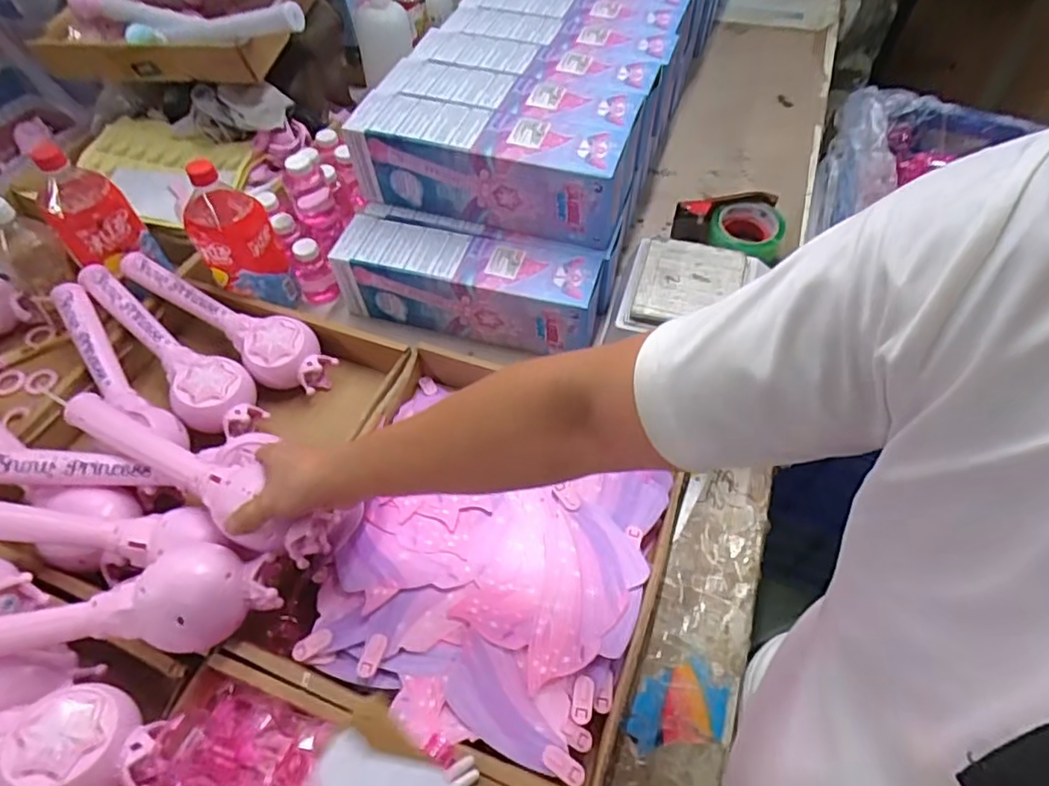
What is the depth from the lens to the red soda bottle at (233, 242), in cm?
72.9
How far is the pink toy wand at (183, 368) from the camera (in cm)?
71.0
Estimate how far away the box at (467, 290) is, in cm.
77.0
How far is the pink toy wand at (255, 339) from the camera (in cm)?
75.1
